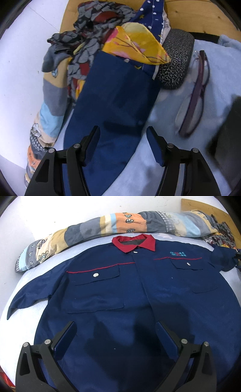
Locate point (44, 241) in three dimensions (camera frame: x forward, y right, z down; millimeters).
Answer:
(408, -486, -361)

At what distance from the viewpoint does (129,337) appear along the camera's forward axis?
0.404ft

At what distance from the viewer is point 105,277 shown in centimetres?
21.3

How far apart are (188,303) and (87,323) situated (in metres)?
0.188

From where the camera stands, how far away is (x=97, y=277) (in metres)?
0.219

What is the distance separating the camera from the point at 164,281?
0.175 m

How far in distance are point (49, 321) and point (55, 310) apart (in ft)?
0.095

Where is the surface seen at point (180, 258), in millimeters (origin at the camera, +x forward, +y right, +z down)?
(222, 203, -114)

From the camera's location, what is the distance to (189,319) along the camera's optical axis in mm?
113

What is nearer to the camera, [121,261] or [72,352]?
[72,352]

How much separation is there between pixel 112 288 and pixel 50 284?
190 mm

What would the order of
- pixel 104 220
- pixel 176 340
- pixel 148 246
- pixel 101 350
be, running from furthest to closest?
pixel 104 220 > pixel 148 246 > pixel 101 350 > pixel 176 340

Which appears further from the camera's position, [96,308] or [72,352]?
[96,308]

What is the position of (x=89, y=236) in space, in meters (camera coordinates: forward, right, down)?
(0.431, -0.148, -0.327)

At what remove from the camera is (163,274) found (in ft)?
0.614

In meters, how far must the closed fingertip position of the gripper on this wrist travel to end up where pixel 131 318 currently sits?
0.027

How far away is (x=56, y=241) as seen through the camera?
1.336ft

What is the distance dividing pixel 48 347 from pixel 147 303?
0.490 feet

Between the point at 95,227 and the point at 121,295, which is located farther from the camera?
the point at 95,227

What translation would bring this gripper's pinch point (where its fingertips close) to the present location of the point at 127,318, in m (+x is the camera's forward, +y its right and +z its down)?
(0.012, 0.019, 0.002)

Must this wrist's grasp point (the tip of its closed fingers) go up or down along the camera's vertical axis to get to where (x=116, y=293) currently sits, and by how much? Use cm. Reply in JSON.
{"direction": "up", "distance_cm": 3.6}

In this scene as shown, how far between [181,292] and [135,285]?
0.321 feet

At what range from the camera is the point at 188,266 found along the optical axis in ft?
0.643

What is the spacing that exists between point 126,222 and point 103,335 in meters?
0.517

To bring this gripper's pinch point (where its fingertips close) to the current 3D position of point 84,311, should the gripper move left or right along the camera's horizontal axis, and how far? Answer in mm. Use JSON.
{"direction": "left", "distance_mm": 58}

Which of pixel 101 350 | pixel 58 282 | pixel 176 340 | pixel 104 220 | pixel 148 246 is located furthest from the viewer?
pixel 104 220

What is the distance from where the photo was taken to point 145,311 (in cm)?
14.2
